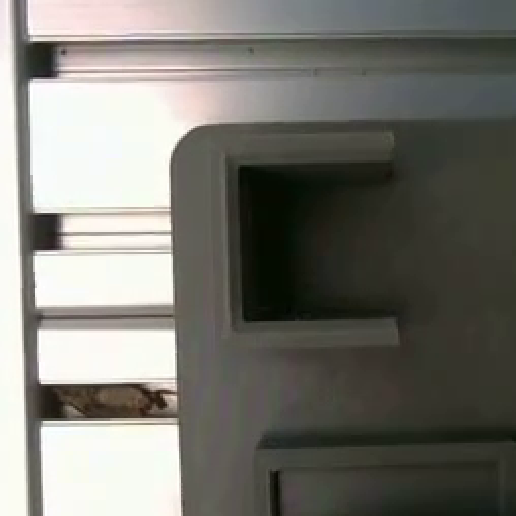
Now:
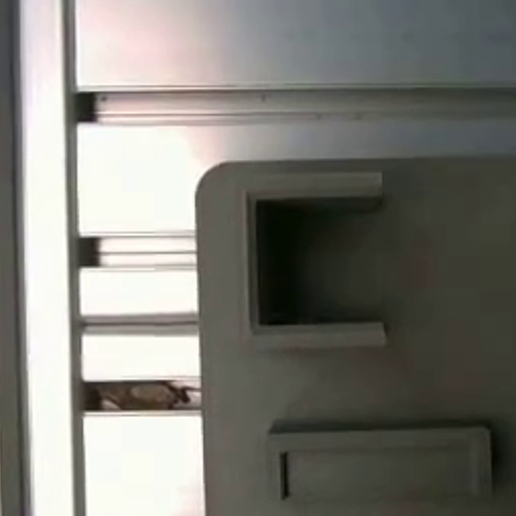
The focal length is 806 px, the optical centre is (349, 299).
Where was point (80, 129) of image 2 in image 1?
[33, 85]
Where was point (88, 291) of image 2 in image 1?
[44, 278]
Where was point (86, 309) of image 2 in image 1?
[42, 300]
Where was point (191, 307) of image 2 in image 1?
[167, 298]
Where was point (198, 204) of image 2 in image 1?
[173, 175]
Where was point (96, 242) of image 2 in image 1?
[55, 221]
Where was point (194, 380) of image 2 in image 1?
[170, 383]
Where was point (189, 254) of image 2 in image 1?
[164, 235]
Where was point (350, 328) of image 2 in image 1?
[355, 324]
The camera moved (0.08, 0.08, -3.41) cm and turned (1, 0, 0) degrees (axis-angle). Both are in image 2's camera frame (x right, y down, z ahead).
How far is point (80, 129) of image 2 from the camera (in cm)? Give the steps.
Same point in image 1: (33, 85)
Lens distortion: small
Corrected for the turn = (33, 85) rotated by (-1, 0, 0) degrees = (34, 100)
Parallax in x = 34 - 80 = -46 px
Pixels from centre = 34 - 349 = -315 px
Depth = (focal length * move right - pixels from centre * move ahead) / parallax = (806 * 0.08 - (-315) * (-3.41)) / (-46) = (64.48 - 1074.15) / (-46) = -1009.67 / (-46) = 21.9 cm
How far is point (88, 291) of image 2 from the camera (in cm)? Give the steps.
Same point in image 1: (44, 278)
Lens distortion: small
Corrected for the turn = (44, 278) rotated by (-1, 0, 0) degrees = (44, 292)
Parallax in x = 44 - 88 = -44 px
Pixels from centre = 44 - 349 = -305 px
Depth = (focal length * move right - pixels from centre * move ahead) / parallax = (806 * 0.08 - (-305) * (-3.41)) / (-44) = (64.48 - 1040.05) / (-44) = -975.57 / (-44) = 22.2 cm
